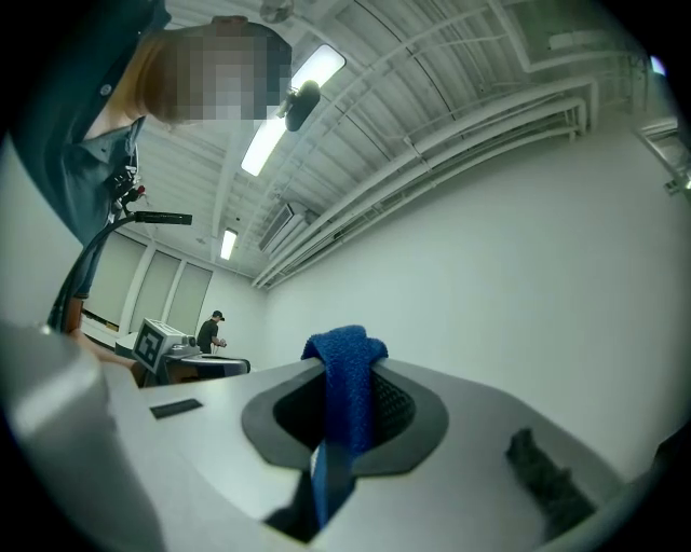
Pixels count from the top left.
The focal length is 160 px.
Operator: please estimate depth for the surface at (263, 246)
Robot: Measured from the camera, the surface at (263, 246) is 2.52 m away.
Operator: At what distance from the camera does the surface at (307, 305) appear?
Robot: The camera sees the surface at (307, 305) at a depth of 2.38 m.
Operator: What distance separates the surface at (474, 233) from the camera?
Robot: In this image, the depth of the surface at (474, 233) is roughly 0.98 m.
